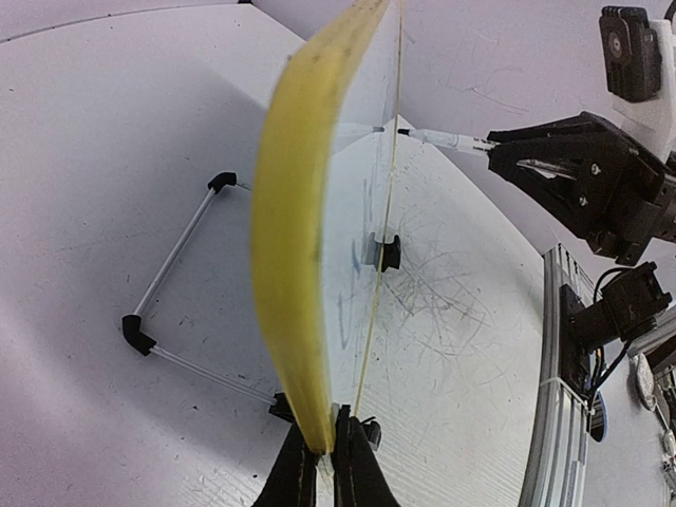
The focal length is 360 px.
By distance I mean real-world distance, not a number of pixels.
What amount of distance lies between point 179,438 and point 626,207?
28.3 centimetres

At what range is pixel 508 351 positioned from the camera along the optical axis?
0.358 metres

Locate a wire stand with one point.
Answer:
(169, 264)

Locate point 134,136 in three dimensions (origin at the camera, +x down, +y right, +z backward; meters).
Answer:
(-0.093, -0.164, -0.264)

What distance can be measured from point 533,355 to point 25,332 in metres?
0.490

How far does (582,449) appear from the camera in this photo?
0.311 metres

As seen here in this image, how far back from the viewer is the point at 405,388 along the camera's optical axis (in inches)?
10.36

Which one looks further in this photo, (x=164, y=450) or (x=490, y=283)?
(x=490, y=283)

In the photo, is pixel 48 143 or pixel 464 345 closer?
pixel 48 143

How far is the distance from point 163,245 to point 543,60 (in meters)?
0.562

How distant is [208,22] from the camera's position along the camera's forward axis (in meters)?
0.438

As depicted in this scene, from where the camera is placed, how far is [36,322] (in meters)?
0.156

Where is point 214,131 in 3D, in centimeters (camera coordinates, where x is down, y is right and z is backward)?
(-10.9, -10.7, -31.5)

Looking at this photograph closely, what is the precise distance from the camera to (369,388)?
0.247 metres

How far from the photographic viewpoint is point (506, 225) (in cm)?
53.5

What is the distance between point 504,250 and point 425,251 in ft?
0.608

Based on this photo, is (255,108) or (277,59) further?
(277,59)

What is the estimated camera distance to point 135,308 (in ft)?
0.640
